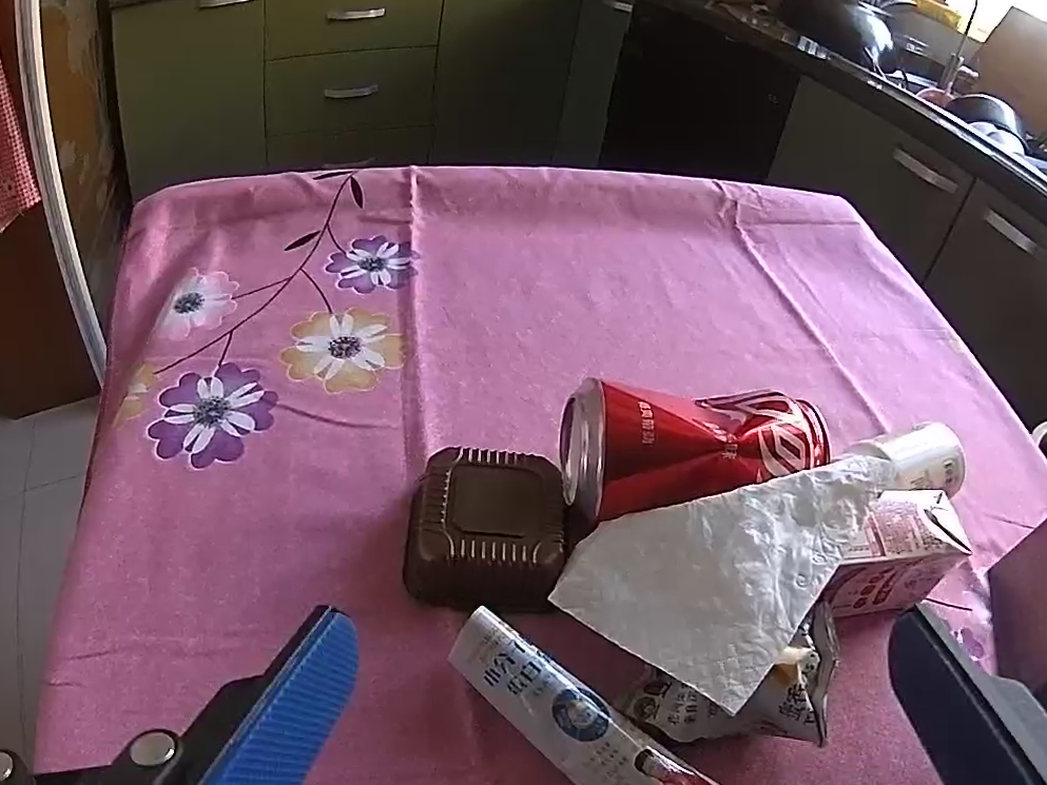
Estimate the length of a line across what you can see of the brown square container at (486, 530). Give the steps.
Actual size ≈ 6.4 cm
Edges: (408, 522), (566, 541)
Apparent size = √((566 - 408)² + (541 - 522)²) = 159 px
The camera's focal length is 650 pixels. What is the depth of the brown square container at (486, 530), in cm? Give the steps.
Depth = focal length × actual size / apparent size = 650 × 6.4 / 159 = 26.2 cm
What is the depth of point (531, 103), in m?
1.720
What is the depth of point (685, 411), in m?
0.275
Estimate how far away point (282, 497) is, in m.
0.267
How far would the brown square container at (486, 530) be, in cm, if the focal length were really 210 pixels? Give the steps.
Depth = focal length × actual size / apparent size = 210 × 6.4 / 159 = 8.5 cm
